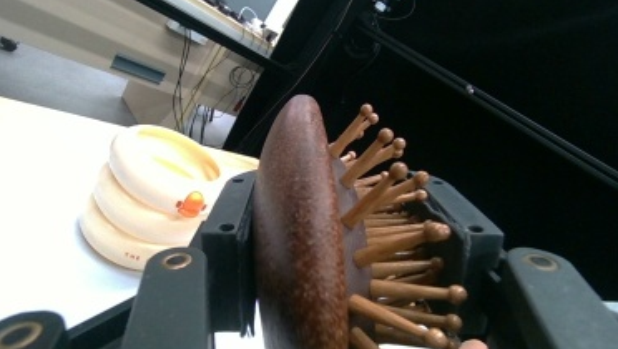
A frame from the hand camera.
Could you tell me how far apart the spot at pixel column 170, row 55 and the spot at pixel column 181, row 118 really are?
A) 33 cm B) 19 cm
A)
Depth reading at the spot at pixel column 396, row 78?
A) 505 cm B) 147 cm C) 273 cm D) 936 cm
B)
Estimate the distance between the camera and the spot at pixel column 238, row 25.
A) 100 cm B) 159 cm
B)
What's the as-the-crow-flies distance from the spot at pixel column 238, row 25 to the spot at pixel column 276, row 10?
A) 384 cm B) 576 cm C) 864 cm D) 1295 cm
A)
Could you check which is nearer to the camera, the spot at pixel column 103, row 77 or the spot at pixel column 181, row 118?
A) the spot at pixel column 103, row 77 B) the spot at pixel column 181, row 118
B)
